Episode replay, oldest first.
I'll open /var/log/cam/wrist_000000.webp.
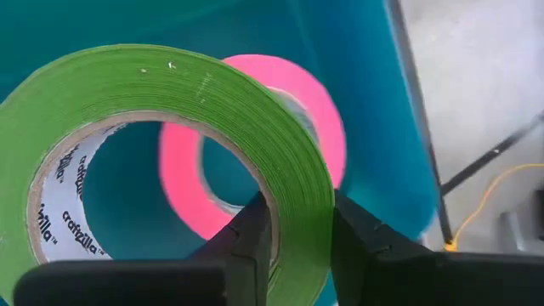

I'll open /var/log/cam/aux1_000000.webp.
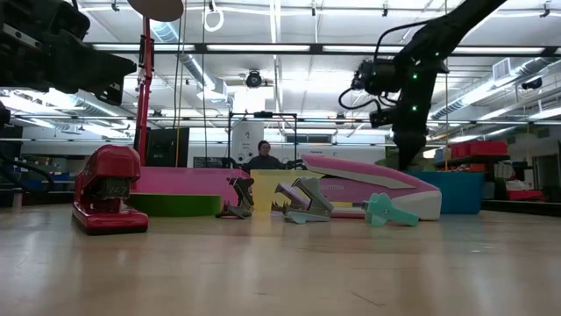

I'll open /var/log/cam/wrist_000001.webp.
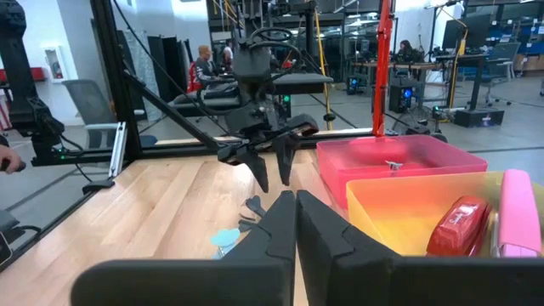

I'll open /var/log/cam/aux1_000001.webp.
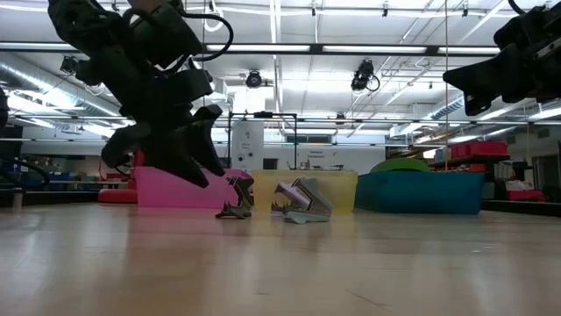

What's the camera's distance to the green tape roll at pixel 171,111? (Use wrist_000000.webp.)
0.080 m
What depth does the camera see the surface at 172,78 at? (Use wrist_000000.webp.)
0.078 m
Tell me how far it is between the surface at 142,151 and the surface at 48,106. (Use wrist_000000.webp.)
0.085 m
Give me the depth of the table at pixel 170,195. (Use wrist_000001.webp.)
0.540 m
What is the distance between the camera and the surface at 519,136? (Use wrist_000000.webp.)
0.323 m
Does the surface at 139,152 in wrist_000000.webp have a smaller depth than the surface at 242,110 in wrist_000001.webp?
yes
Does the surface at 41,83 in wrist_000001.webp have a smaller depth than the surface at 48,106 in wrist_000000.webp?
no
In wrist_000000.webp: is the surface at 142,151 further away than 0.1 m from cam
yes
